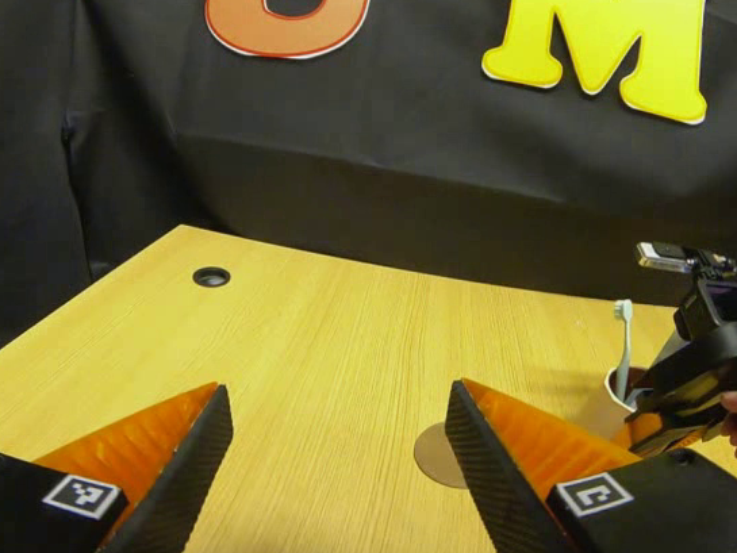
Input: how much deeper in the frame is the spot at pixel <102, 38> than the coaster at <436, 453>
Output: 0.129 meters
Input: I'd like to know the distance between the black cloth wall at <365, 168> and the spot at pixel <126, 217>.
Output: 0.445 meters
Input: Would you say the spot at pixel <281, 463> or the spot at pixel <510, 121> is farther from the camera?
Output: the spot at pixel <510, 121>
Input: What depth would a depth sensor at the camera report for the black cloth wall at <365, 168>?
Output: 0.596 meters
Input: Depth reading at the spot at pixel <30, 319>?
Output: 0.634 meters
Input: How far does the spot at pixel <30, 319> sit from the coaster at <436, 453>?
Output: 0.747 meters
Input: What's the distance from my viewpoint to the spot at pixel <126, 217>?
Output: 0.684 meters
